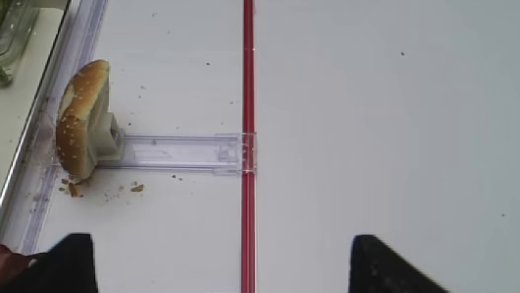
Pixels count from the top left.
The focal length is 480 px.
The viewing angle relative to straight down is 36 degrees.
